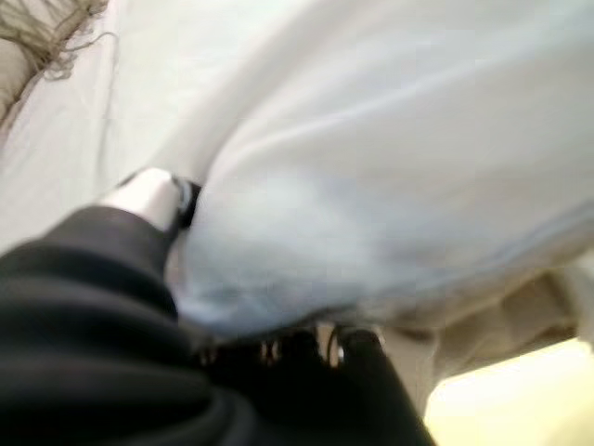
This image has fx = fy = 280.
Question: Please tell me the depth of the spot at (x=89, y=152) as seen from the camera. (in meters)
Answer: Along the camera's viewing axis, the spot at (x=89, y=152) is 0.379 meters out.

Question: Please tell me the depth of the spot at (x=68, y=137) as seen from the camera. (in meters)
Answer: Along the camera's viewing axis, the spot at (x=68, y=137) is 0.418 meters out.

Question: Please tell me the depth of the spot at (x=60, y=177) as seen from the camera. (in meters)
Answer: Along the camera's viewing axis, the spot at (x=60, y=177) is 0.378 meters out.

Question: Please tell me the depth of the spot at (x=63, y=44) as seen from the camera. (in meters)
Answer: Along the camera's viewing axis, the spot at (x=63, y=44) is 0.716 meters out.

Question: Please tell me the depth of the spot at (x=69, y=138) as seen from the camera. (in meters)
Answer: Along the camera's viewing axis, the spot at (x=69, y=138) is 0.415 meters out.

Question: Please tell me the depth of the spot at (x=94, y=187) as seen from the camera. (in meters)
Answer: Along the camera's viewing axis, the spot at (x=94, y=187) is 0.343 meters out.

